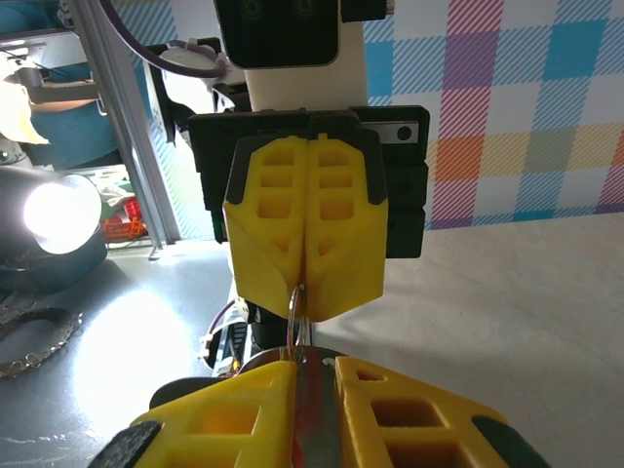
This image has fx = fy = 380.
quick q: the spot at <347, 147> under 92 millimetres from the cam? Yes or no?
no
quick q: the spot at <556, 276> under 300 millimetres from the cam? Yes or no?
no
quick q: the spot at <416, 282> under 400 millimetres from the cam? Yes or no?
no
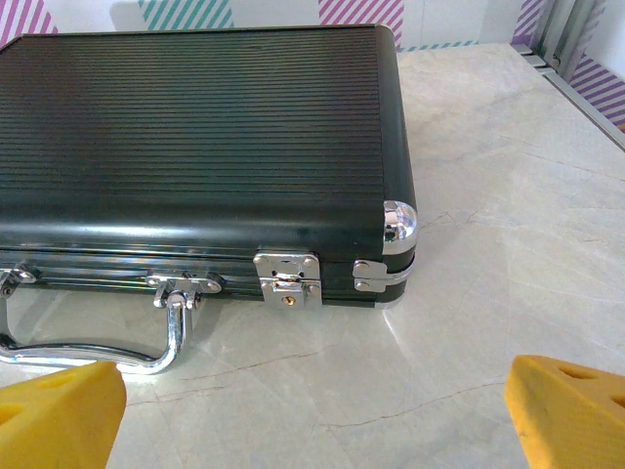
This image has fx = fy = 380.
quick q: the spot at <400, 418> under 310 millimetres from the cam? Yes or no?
yes
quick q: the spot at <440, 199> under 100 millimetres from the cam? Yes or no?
no
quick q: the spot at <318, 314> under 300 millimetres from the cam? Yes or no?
yes
